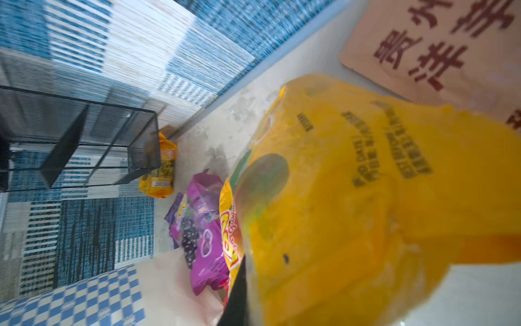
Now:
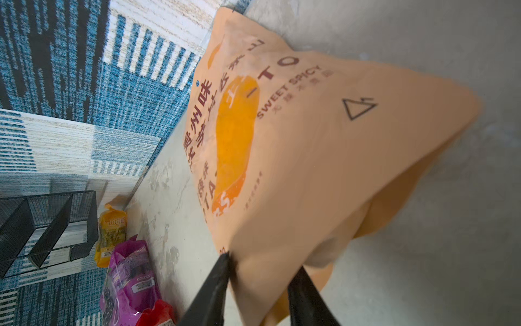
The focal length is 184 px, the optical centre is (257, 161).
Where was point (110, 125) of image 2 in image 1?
[212, 22]
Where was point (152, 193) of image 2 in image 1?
[235, 125]
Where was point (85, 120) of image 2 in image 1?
[190, 4]
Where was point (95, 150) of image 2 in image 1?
[175, 57]
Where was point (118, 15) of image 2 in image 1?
out of view
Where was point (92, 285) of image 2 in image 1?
[129, 211]
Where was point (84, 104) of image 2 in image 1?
out of view
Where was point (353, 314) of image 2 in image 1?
out of view
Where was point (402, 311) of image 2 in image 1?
out of view
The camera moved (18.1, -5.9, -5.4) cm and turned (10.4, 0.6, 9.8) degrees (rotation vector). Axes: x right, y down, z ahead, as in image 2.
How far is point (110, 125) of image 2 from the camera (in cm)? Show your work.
Same point in image 1: (212, 22)
Lens distortion: small, but non-square pixels can throw off triangulation
Estimated depth ≈ 33.9 cm
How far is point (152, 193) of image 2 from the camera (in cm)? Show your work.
Same point in image 1: (235, 125)
Lens distortion: small
Without the rotation = (235, 125) rotated by (-10.4, -0.6, -9.8) degrees = (231, 163)
Shift in x = 231 − 152 = 79 px
Pixels from centre = 231 − 257 = -26 px
Depth = (focal length × move right − pixels from centre × move ahead) ÷ shift = (184 × 18.1 − (-26) × (-5.4)) ÷ 79 = (3330.4 − 140.4) ÷ 79 = 3190 ÷ 79 = 40.4 cm
